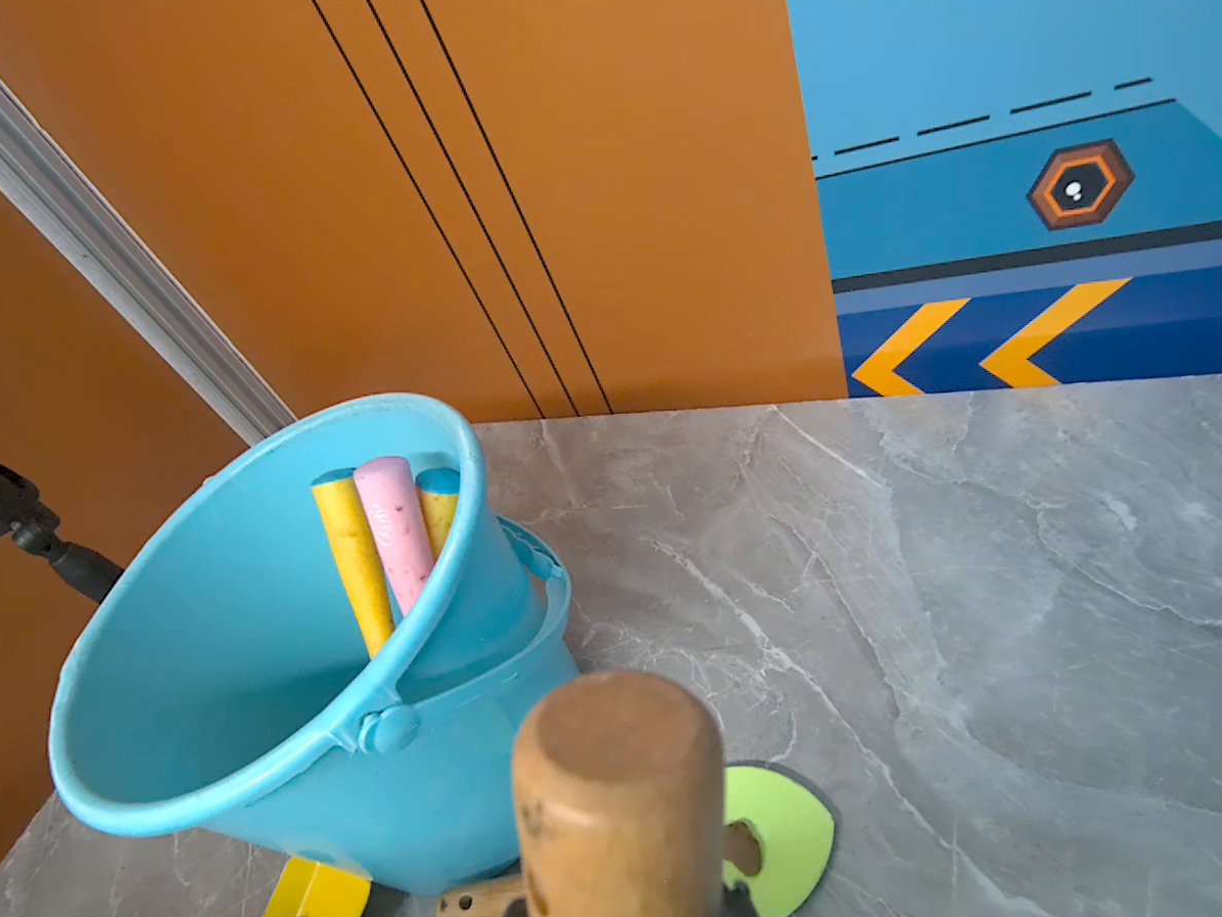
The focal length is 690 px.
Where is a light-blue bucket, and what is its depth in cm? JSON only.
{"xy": [230, 720], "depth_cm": 36.3}
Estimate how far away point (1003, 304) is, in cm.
42.5
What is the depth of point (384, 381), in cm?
66.9
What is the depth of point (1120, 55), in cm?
32.2
